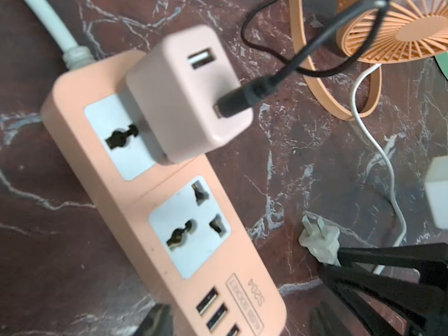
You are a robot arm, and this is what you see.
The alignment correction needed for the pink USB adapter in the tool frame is 0.7 in left and 2.2 in up.
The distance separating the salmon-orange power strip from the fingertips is 2.3 in.
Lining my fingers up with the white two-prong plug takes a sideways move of 2.5 in right.
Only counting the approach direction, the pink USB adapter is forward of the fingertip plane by 1.5 in.
